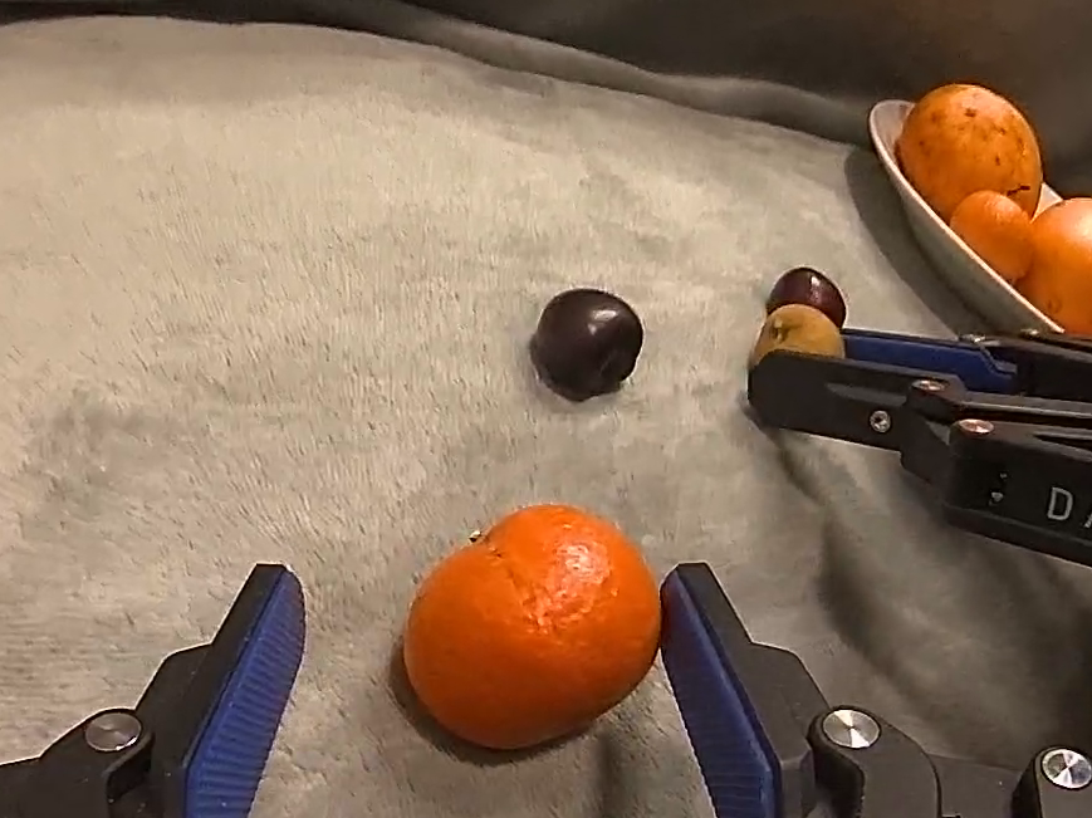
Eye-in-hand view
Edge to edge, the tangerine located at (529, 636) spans 3.9 centimetres.
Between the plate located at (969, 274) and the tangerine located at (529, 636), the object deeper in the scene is the plate.
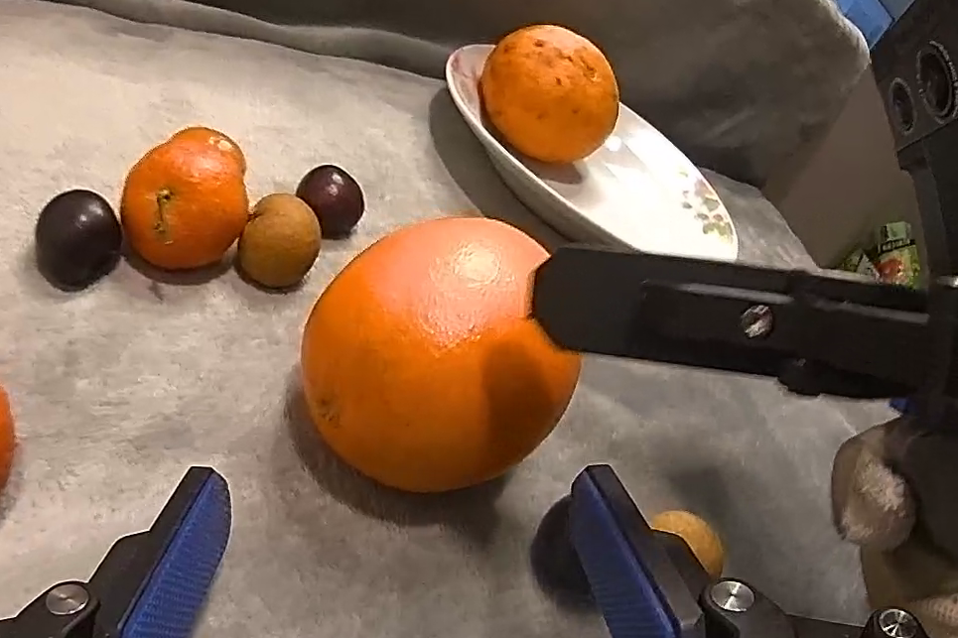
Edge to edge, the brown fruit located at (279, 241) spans 2.3 centimetres.
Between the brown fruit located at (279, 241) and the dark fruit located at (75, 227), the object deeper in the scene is the brown fruit.
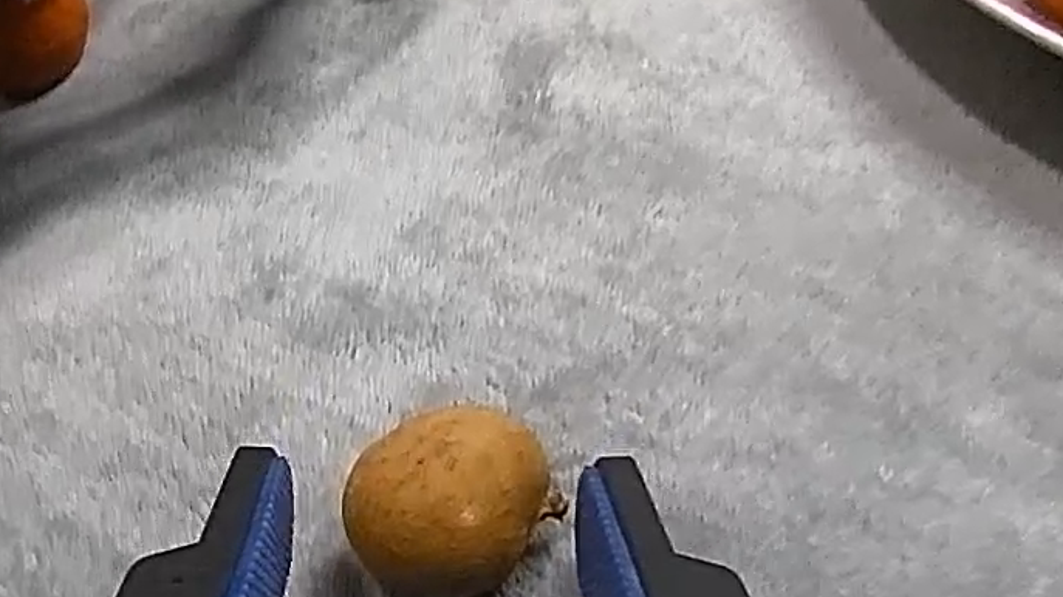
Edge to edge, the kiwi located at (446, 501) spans 2.8 centimetres.
